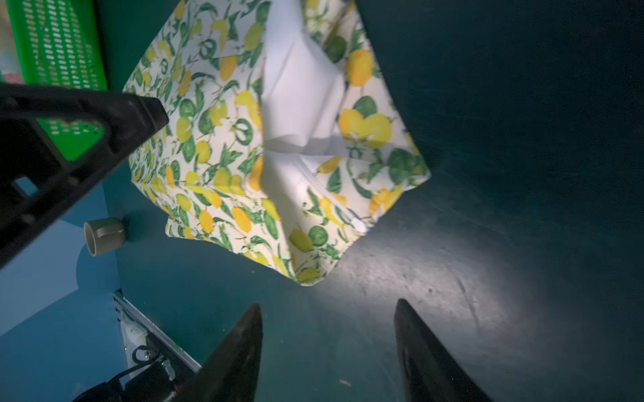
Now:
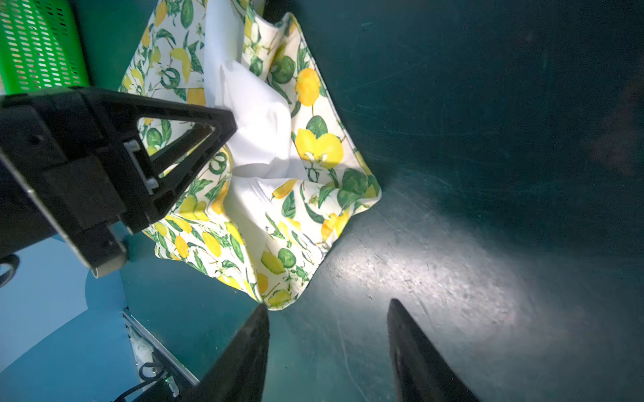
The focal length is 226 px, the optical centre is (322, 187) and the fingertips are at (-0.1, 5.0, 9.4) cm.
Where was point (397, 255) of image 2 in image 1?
[438, 234]
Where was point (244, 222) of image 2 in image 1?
[280, 198]
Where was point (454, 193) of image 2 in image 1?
[504, 175]
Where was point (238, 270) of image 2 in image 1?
[268, 246]
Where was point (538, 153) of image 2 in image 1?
[595, 138]
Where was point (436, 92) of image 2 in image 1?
[496, 78]
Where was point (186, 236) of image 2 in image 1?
[213, 211]
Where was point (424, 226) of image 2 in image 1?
[469, 207]
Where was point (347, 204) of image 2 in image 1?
[401, 180]
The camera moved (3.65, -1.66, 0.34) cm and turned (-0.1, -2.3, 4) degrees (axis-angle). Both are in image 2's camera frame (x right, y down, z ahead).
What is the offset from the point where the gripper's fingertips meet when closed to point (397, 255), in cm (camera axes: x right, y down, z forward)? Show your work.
In image 1: (438, 234)
Lens distortion: small
Corrected for the turn = (438, 234) rotated by (0.1, 2.3, -4) degrees = (453, 226)
Parallax in x = 453 - 397 = 56 px
Pixels from centre = 453 - 322 = 131 px
Depth = (focal length * move right - pixels from centre * move ahead) / parallax = (226 * 3.65 - 131 * 0.34) / 56 = (824.9 - 44.54) / 56 = 780.36 / 56 = 13.9 cm
Right of the camera: about 4.6 cm
Down from the camera: about 3.9 cm
Offset = (right, down, depth) - fingertips = (4.6, 3.9, 13.9) - (-0.1, 5.0, 9.4) = (4.7, -1.1, 4.5) cm
Would the fingertips close on that exact spot? no
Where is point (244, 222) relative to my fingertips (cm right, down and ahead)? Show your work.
In image 1: (280, 198)
Lens distortion: small
Corrected for the turn = (280, 198) rotated by (0.1, 2.3, -4) degrees = (290, 200)
Parallax in x = 290 - 244 = 46 px
Pixels from centre = 290 - 322 = -32 px
Depth = (focal length * move right - pixels from centre * move ahead) / parallax = (226 * 3.65 - (-32) * 0.34) / 46 = (824.9 - (-10.88)) / 46 = 835.78 / 46 = 18.2 cm
Right of the camera: about -6.3 cm
Down from the camera: about 2.6 cm
Offset = (right, down, depth) - fingertips = (-6.3, 2.6, 18.2) - (-0.1, 5.0, 9.4) = (-6.2, -2.4, 8.8) cm
Would the fingertips close on that exact spot? no
